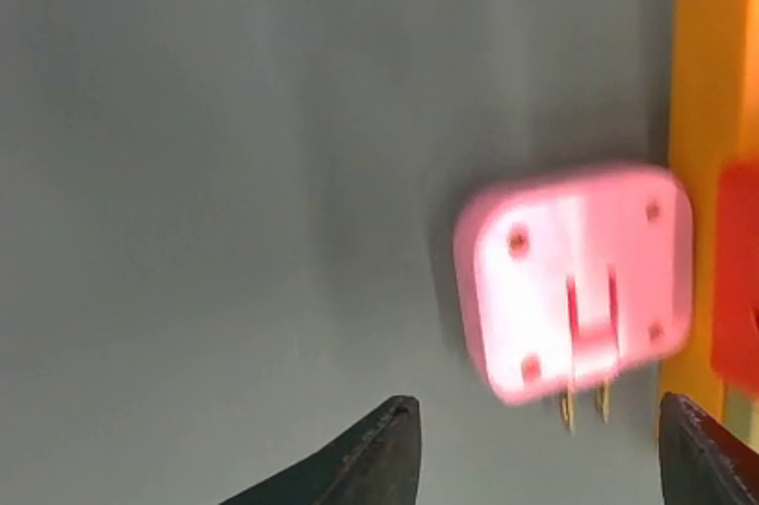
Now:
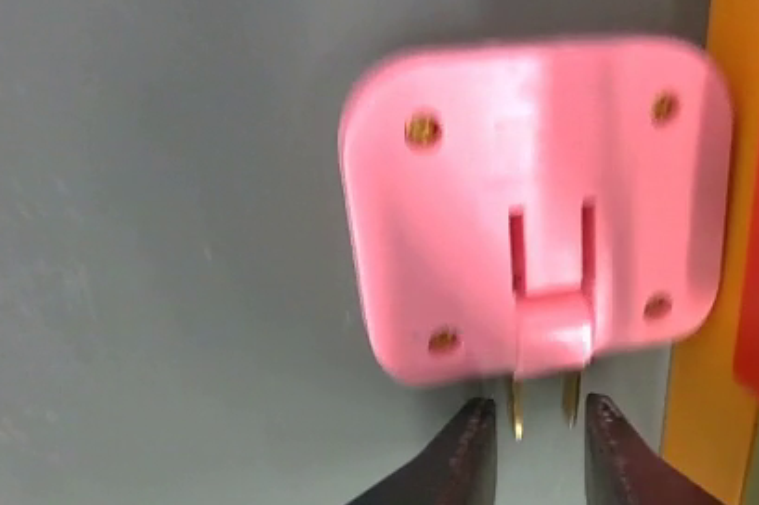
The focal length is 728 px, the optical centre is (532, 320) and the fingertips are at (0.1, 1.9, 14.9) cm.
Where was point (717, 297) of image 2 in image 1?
[691, 323]
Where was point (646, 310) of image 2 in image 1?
[650, 335]
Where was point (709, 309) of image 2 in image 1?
[686, 330]
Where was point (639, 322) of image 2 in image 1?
[646, 341]
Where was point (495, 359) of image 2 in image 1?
[561, 378]
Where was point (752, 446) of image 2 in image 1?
[724, 406]
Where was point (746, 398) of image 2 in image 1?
[718, 379]
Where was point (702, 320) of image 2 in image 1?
[683, 337]
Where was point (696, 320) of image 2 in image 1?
[680, 337]
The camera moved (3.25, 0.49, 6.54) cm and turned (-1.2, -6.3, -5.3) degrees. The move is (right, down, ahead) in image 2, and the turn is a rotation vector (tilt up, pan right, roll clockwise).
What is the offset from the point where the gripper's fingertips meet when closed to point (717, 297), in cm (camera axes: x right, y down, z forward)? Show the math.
In image 1: (691, 323)
Lens distortion: small
Corrected for the turn = (691, 323) rotated by (1.2, 6.3, 5.3) degrees = (777, 327)
Shift in x = 777 - 717 = 60 px
Pixels from centre = 777 - 532 = 245 px
Depth = (focal length * move right - pixels from centre * move ahead) / shift = (728 * 3.25 - 245 * 6.54) / 60 = (2366 - 1602.3) / 60 = 763.7 / 60 = 12.7 cm
Right of the camera = (x - centre x) * depth / focal length = (717 - 532) * 12.7 / 728 = 3.2 cm
Down from the camera = (y - centre y) * depth / focal length = (297 - 320) * 12.7 / 728 = -0.4 cm
From the fingertips = (right, down, depth) - fingertips = (3.2, -0.4, 12.7) - (0.1, 1.9, 14.9) = (3.1, -2.3, -2.2) cm
If I closed now, would that point be between the fingertips? no
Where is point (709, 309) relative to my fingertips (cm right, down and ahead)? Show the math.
In image 1: (686, 330)
Lens distortion: small
Corrected for the turn = (686, 330) rotated by (1.2, 6.3, 5.3) degrees = (771, 333)
Shift in x = 771 - 709 = 62 px
Pixels from centre = 771 - 532 = 239 px
Depth = (focal length * move right - pixels from centre * move ahead) / shift = (728 * 3.25 - 239 * 6.54) / 62 = (2366 - 1563.06) / 62 = 802.94 / 62 = 13.0 cm
Right of the camera = (x - centre x) * depth / focal length = (709 - 532) * 13.0 / 728 = 3.2 cm
Down from the camera = (y - centre y) * depth / focal length = (309 - 320) * 13.0 / 728 = -0.2 cm
From the fingertips = (right, down, depth) - fingertips = (3.2, -0.2, 13.0) - (0.1, 1.9, 14.9) = (3.1, -2.1, -1.9) cm
If I closed now, would that point be between the fingertips? no
